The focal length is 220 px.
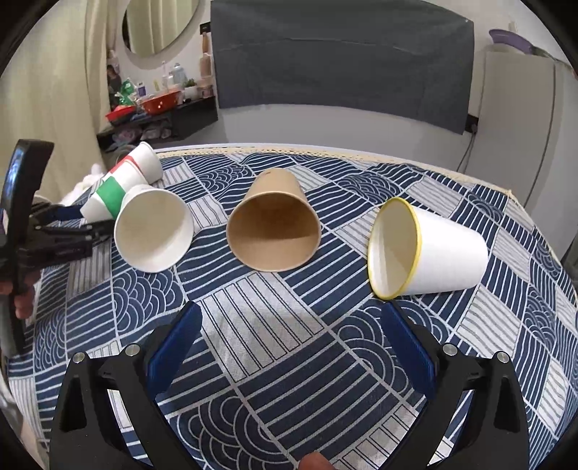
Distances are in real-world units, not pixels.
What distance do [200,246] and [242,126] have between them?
3.089ft

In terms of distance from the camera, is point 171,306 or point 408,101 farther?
point 408,101

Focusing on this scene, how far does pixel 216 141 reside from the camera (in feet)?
3.386

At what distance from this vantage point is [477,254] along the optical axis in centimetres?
12.3

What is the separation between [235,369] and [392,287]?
0.124 m

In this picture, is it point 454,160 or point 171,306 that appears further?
point 454,160

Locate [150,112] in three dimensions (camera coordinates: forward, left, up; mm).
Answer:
(645, 550, 509)

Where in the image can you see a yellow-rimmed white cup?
(425,249)

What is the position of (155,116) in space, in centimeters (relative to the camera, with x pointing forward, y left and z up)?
(66.0, 52.5, 49.1)

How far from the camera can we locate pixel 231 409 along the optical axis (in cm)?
10.1

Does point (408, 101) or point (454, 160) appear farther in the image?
point (454, 160)

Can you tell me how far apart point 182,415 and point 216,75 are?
1.146 metres

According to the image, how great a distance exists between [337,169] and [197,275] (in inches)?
9.82

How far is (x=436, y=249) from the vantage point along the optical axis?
0.375 ft

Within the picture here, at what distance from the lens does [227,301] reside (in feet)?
0.525

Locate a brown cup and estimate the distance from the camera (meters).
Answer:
(274, 224), 0.214 meters

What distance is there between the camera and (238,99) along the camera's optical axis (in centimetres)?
85.9

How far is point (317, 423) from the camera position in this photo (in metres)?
0.095

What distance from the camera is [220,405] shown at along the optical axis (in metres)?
0.103
